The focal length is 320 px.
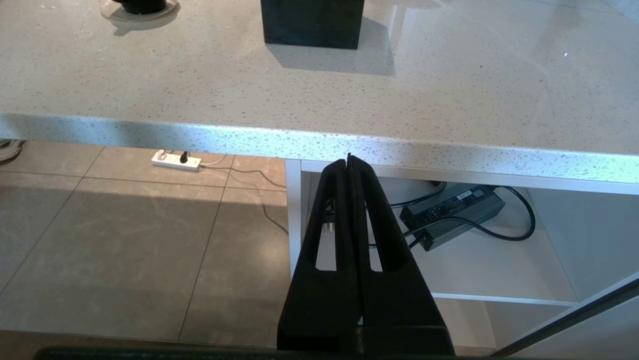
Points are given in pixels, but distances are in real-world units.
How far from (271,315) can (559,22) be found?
40.93 inches

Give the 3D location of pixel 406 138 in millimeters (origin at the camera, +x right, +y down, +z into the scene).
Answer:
(84, -40, 311)

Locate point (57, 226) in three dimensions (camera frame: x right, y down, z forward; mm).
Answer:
(-988, 179, 1196)

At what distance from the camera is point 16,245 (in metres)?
1.146

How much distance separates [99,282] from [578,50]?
1394 millimetres

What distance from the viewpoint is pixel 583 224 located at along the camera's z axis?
627 millimetres

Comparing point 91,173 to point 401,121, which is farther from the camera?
point 91,173

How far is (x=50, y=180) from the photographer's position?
132.2 cm

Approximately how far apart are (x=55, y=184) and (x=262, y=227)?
2.918 ft

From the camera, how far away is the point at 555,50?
417 mm

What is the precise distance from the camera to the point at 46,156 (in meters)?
1.397

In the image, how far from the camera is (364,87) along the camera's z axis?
0.348 m

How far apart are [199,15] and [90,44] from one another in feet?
0.454

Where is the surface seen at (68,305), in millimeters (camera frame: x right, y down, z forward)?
(-832, 417, 1048)

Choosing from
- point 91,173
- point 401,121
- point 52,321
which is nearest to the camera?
point 401,121

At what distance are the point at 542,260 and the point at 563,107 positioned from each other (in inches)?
18.91

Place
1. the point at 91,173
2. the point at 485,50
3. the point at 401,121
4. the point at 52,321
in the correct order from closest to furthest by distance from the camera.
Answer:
the point at 401,121
the point at 485,50
the point at 52,321
the point at 91,173

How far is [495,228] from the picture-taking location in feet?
2.366

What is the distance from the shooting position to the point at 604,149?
0.318 metres

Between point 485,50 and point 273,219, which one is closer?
point 485,50

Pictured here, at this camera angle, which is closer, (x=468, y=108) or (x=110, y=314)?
(x=468, y=108)

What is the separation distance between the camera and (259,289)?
109.9cm

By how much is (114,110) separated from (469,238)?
689 millimetres
